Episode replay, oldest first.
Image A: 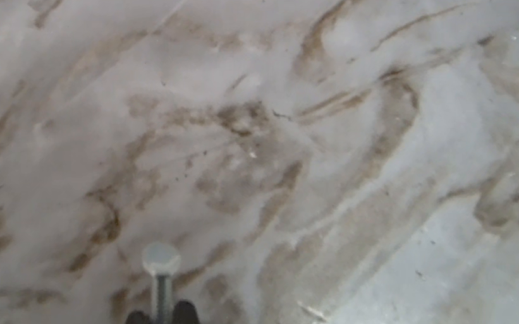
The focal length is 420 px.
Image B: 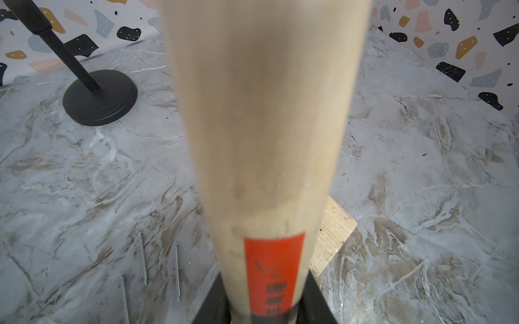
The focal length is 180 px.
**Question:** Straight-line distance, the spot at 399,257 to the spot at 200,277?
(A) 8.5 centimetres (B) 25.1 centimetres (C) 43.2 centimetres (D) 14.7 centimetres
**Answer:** B

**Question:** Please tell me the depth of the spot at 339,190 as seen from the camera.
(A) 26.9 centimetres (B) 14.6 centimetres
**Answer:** A

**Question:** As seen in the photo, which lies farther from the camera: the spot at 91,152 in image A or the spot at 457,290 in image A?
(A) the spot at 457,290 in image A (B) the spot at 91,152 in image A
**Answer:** A

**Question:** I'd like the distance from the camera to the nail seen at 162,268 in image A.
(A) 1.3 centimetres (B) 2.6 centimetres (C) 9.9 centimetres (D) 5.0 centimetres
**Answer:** C

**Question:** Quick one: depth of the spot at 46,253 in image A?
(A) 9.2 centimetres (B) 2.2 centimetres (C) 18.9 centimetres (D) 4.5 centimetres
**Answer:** A

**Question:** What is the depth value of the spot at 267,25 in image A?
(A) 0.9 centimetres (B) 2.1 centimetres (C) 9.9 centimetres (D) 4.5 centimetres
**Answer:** C

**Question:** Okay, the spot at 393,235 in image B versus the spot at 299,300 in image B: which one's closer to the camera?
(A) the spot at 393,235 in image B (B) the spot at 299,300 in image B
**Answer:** B

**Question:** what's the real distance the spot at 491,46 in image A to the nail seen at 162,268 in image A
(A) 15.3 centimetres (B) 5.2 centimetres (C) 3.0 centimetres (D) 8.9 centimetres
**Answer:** D

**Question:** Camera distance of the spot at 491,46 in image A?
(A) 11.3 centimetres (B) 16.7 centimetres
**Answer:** A

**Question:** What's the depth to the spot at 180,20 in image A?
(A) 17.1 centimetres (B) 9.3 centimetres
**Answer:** B

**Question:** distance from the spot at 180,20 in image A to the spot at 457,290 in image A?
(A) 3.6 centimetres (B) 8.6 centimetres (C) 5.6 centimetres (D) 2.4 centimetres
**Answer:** B

